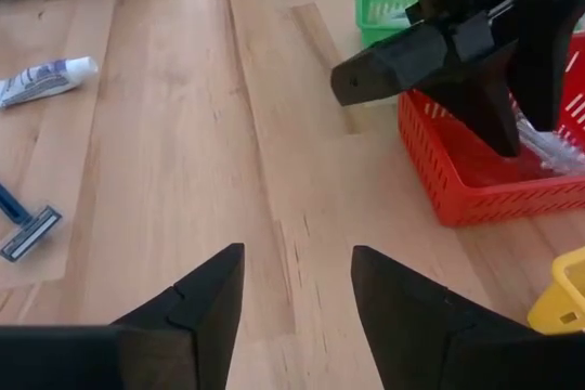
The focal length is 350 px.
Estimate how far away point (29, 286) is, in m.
0.218
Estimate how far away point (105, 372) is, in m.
0.035
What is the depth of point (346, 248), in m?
0.219
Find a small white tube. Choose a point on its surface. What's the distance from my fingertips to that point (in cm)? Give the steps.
Where the fingertips would meet: at (305, 257), depth ≈ 10.9 cm
Small white tube: at (52, 77), depth ≈ 31.4 cm
Ahead = object depth - fingertip depth = 31.4 - 10.9 = 20.5 cm
Right of the fingertips ≈ -20.8 cm
Down from the fingertips ≈ -12.7 cm
Distance = √(ahead² + right² + down²) = √(20.5² + (-20.8)² + (-12.7)²) = 31.8 cm
